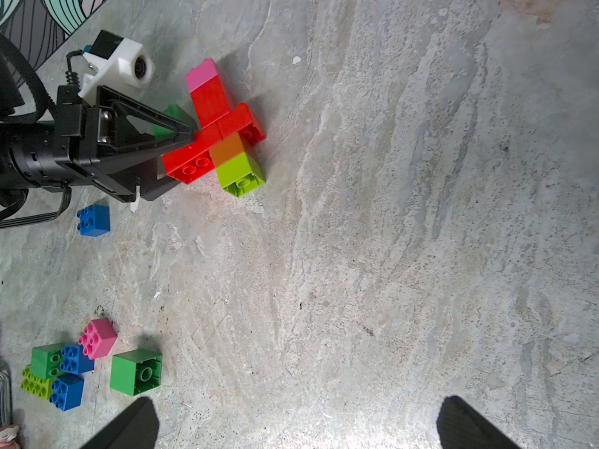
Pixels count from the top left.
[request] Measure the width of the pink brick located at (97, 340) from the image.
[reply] Measured across, the pink brick located at (97, 340) comes to 4.0 cm.
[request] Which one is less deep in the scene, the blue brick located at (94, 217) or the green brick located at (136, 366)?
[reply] Looking at the blue brick located at (94, 217) and the green brick located at (136, 366), the camera sits closer to the green brick.
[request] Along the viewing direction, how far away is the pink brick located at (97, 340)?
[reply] The pink brick located at (97, 340) is at a depth of 33.7 cm.
